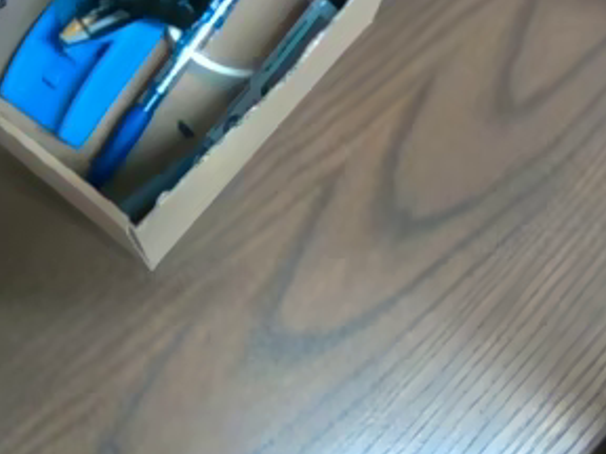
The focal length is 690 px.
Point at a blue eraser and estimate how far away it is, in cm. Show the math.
Pixel: (64, 83)
Edge pixels: (34, 26), (121, 89)
Apparent size = √((121 - 34)² + (89 - 26)²) = 107 px
True size ≈ 5.7 cm
Distance from the camera = focal length · true size / apparent size = 690 · 5.7 / 107 = 36.8 cm
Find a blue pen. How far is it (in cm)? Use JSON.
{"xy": [131, 129], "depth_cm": 35.8}
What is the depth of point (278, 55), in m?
0.372
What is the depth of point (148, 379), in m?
0.345
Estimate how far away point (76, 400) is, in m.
0.340
